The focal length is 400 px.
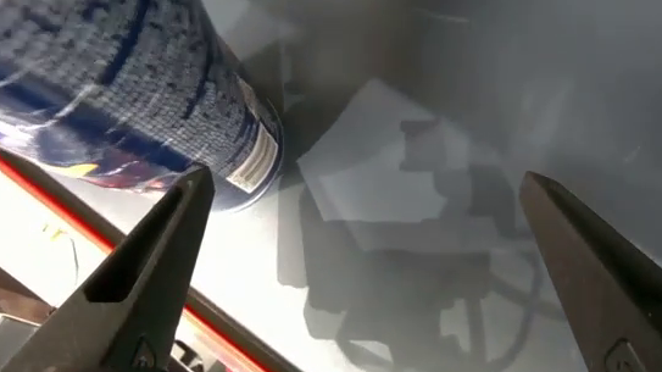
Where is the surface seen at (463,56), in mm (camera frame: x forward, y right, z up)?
(214, 72, 70)

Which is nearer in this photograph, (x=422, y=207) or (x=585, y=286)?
(x=585, y=286)

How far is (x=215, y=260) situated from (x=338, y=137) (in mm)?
93

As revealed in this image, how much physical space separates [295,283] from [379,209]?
5.8 cm

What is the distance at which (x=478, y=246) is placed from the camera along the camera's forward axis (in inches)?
7.87

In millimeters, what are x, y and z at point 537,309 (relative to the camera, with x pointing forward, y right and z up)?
(191, 101, -60)

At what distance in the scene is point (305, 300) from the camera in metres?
0.204

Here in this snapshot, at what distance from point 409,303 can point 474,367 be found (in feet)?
0.142

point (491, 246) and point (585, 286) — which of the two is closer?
point (585, 286)

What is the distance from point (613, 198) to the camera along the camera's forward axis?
20.1 centimetres

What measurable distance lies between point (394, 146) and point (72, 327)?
0.549ft

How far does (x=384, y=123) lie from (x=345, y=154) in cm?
2.6

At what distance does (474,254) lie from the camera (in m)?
0.199

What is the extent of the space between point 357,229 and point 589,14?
168 millimetres

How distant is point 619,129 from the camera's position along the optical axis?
8.11 inches

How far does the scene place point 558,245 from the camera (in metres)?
0.099

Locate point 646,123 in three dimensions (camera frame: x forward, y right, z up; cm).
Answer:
(20.3, 16.5, 3.2)

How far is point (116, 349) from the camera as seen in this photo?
0.066 meters

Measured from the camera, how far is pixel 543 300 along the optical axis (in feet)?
0.629

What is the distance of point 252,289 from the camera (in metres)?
0.210
